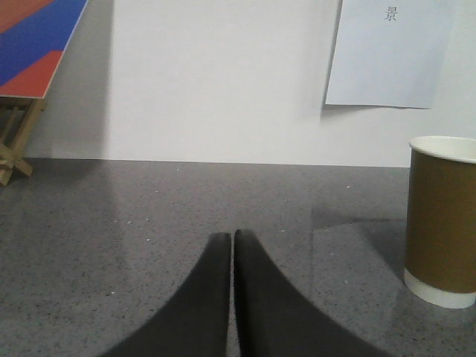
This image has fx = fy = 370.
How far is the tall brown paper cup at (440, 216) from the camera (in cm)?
32.6
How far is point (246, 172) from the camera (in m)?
0.643
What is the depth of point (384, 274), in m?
0.359
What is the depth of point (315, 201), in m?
0.533
